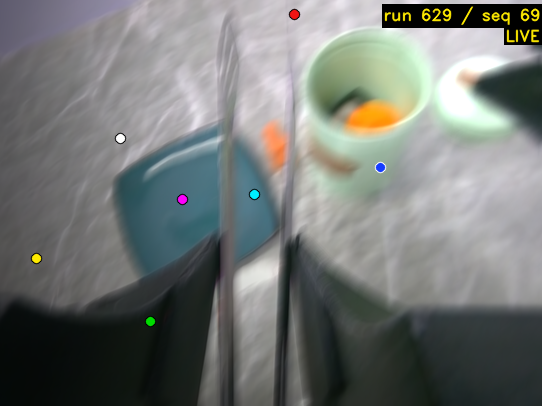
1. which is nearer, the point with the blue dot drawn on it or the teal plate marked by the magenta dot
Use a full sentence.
Of the point with the blue dot drawn on it and the teal plate marked by the magenta dot, the one in front from the camera's view is the point with the blue dot drawn on it.
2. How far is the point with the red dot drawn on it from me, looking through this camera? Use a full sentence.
The distance from the camera to the point with the red dot drawn on it comes out to 50.8 centimeters.
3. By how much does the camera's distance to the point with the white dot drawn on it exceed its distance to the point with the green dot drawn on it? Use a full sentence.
The point with the white dot drawn on it is farther from the camera than the point with the green dot drawn on it by 41.7 centimeters.
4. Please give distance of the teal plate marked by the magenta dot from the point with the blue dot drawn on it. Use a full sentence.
The direct distance between the teal plate marked by the magenta dot and the point with the blue dot drawn on it works out to 24.1 centimeters.
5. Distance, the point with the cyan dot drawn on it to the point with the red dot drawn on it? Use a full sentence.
The point with the red dot drawn on it lies at a distance from the point with the cyan dot drawn on it of about 30.4 centimeters.
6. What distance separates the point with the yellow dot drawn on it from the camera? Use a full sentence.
The distance from the camera to the point with the yellow dot drawn on it comes out to 44.1 centimeters.
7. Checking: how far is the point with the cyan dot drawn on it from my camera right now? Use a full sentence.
The distance between the lens and the point with the cyan dot drawn on it is 40.7 centimeters.
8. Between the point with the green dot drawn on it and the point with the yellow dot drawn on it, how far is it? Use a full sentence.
Going straight from the point with the yellow dot drawn on it to the point with the green dot drawn on it covers 47.9 centimeters.
